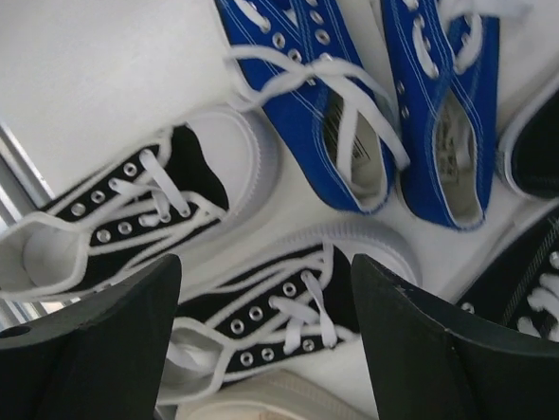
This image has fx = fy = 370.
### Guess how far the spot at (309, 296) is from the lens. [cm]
26.7 centimeters

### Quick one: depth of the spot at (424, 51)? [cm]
22.3 centimeters

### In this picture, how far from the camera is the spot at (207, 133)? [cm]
27.8 centimeters

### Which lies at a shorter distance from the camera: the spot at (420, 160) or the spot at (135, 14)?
the spot at (420, 160)

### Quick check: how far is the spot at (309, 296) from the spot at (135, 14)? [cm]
27.6 centimeters

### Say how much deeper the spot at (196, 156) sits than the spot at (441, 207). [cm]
4.5 centimeters

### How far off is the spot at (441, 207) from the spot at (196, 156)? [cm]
17.5 centimeters

